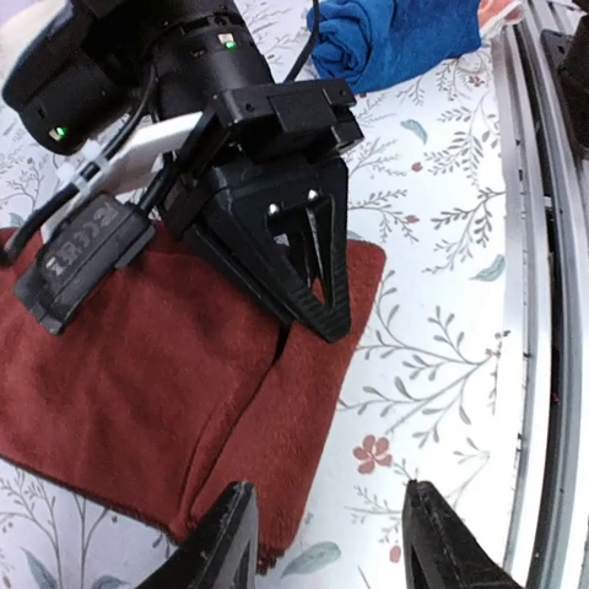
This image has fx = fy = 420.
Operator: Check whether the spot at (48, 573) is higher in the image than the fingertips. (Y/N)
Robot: N
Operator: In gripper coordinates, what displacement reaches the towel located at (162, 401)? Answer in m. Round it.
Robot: 0.08 m left, 0.05 m down and 0.09 m forward
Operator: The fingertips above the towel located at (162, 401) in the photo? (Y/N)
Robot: N
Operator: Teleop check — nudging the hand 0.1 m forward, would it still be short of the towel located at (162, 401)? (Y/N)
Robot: N
